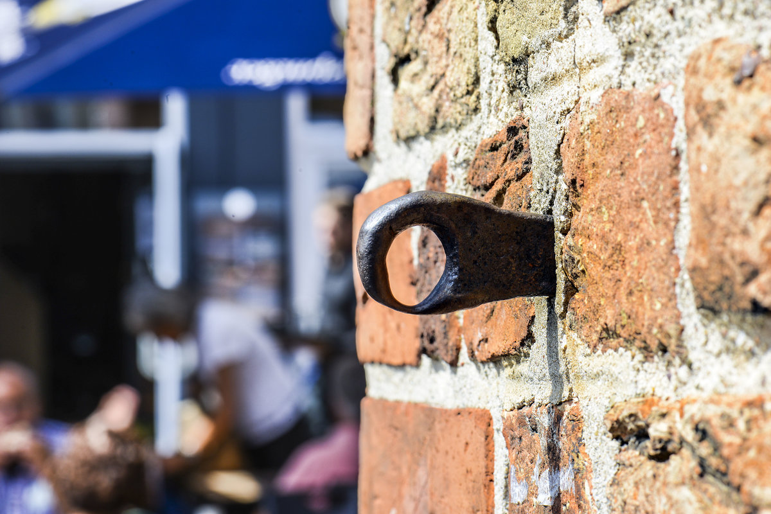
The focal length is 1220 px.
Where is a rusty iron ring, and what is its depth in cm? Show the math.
Position in the image: (467, 250)
Endpoints: (356, 243), (554, 257)
Apparent size = √((554 - 356)² + (257 - 243)²) = 198 px
Physical size ≈ 5.9 cm
Distance from the camera = focal length × physical size / apparent size = 1220 × 5.9 / 198 = 36.4 cm
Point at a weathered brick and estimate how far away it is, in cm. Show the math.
Position in the image: (624, 223)
Endpoints: (619, 92), (626, 346)
Apparent size = √((626 - 619)² + (346 - 92)²) = 254 px
Physical size ≈ 7.0 cm
Distance from the camera = focal length × physical size / apparent size = 1220 × 7.0 / 254 = 33.6 cm
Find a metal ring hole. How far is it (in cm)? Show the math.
Position in the image: (425, 266)
Endpoints: (405, 304), (423, 227)
Apparent size = √((423 - 405)² + (304 - 227)²) = 79 px
Physical size ≈ 3.0 cm
Distance from the camera = focal length × physical size / apparent size = 1220 × 3.0 / 79 = 46.3 cm
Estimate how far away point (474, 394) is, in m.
0.42
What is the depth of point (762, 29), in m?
0.29
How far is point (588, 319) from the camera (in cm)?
35.7
